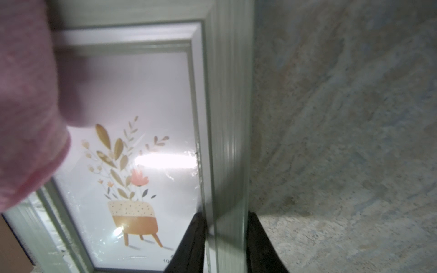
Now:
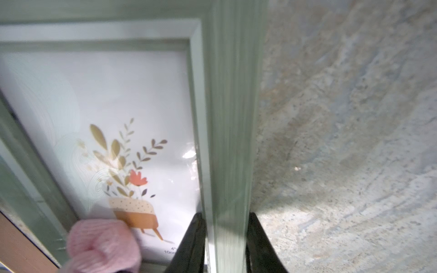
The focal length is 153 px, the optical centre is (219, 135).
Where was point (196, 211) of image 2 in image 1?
moved
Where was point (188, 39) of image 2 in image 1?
moved
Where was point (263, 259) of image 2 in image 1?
on the gripper
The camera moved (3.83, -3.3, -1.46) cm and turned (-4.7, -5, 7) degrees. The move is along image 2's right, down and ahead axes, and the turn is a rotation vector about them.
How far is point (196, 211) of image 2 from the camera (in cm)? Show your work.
Same point in image 1: it moved, so can't triangulate
Estimated depth ≈ 9.7 cm
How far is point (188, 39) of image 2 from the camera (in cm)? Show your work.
Same point in image 1: it moved, so can't triangulate
Estimated depth ≈ 5.5 cm
